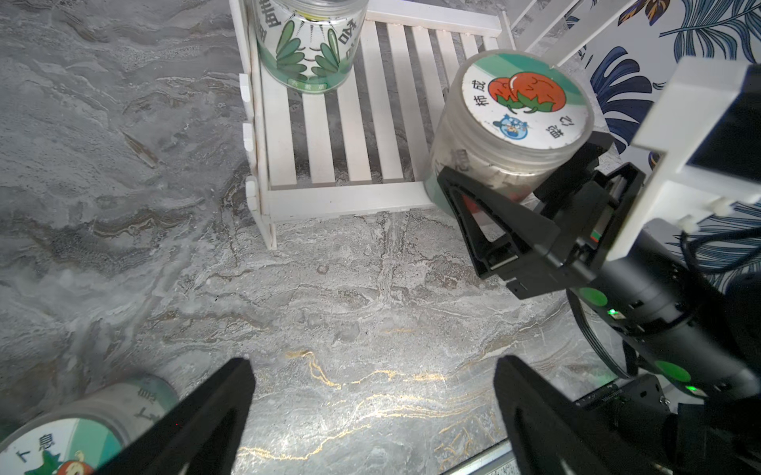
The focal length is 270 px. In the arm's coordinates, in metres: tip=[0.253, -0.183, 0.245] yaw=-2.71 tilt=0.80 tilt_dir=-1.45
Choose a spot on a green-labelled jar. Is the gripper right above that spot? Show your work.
Green-labelled jar: pixel (308, 40)
Spot straight below the gripper: (315, 326)
Gap right in the picture ≈ -0.031 m
Gap up in the picture ≈ 0.185 m
Picture right, in the arm's axes = (cos(yaw), sin(yaw)) = (cos(-2.71), sin(-2.71)) = (-0.908, -0.418)
Picture up, in the arm's axes = (-sin(yaw), cos(yaw)) = (0.418, -0.908)
Move = gap right * picture right + gap up * picture up = -0.031 * (-0.908, -0.418) + 0.185 * (0.418, -0.908) = (0.105, -0.155) m
New position = tip + move = (0.253, -0.183) + (0.105, -0.155) = (0.358, -0.338) m
Distance to move = sqrt(0.105^2 + (-0.155)^2) = 0.187 m
Lined up (within 0.02 m)? 0.187 >= 0.02, so no
